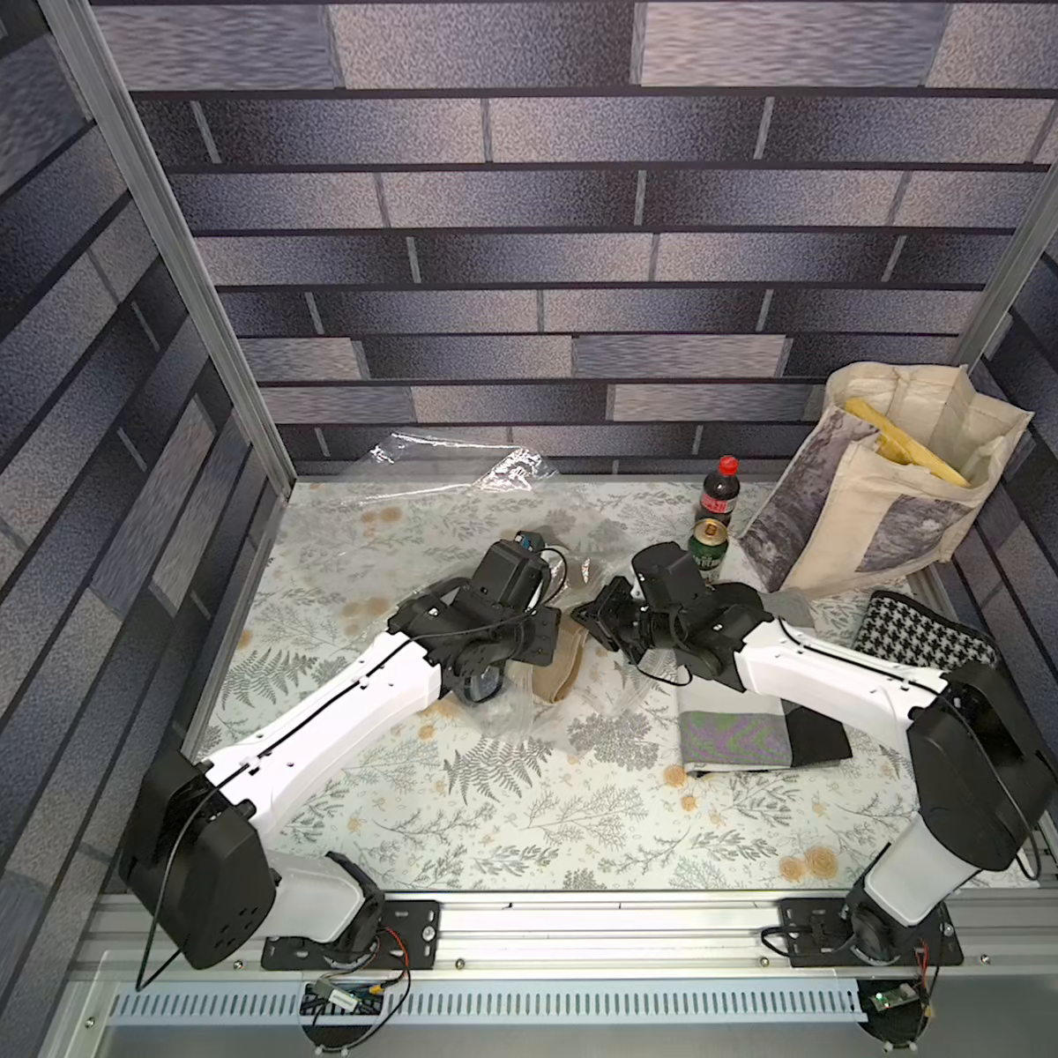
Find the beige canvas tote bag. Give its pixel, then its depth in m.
(904, 456), 0.920 m
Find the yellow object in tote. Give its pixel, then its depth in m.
(889, 441), 0.933 m
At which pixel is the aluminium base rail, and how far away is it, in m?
(1055, 979), 0.763 m
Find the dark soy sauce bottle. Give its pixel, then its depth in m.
(719, 496), 1.077 m
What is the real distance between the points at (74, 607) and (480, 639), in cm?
50.4
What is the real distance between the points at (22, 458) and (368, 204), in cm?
52.5
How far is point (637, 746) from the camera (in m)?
0.904
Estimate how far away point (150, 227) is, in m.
0.863
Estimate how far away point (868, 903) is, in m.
0.658
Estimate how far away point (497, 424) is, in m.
1.181
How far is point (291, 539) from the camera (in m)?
1.143
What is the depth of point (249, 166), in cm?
83.8
